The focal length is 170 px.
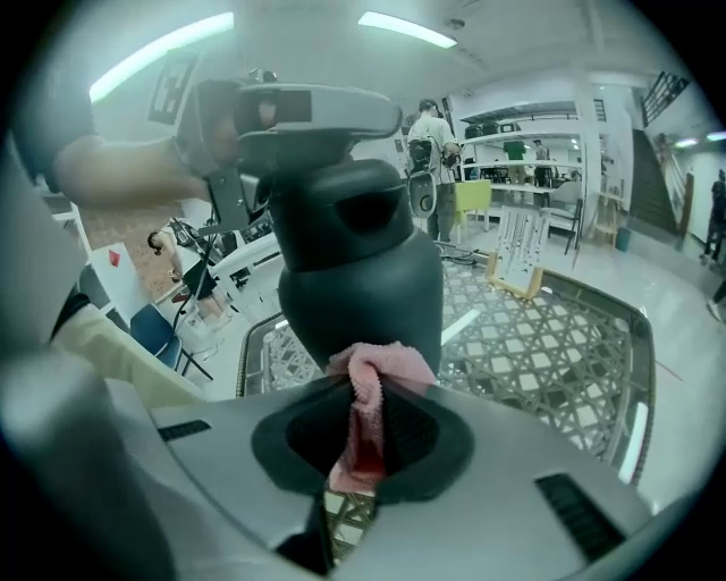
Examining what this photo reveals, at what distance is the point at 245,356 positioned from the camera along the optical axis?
0.296 m

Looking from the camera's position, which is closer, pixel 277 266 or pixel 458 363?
pixel 458 363

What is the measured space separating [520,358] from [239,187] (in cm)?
34.8

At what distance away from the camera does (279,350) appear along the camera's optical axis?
12.12 inches

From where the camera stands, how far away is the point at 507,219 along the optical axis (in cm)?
24.3

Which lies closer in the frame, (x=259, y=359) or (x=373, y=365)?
(x=373, y=365)

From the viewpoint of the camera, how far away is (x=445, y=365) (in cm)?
20.8

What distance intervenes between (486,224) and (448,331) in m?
2.766

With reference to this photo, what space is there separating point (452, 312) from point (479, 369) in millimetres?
115

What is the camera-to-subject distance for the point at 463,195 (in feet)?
5.529

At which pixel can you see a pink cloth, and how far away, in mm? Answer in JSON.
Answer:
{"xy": [373, 381], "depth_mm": 81}

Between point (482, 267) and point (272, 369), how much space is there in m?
0.496

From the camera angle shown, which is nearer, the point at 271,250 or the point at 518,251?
the point at 518,251

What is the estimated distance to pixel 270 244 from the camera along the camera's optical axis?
0.800 m

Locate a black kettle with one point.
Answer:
[356, 267]

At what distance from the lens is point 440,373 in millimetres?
202

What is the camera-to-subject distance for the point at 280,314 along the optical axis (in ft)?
1.325

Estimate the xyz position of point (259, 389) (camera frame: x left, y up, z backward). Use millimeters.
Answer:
(179, -163, -237)

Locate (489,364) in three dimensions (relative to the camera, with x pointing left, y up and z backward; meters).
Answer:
(-0.160, -0.094, -0.186)
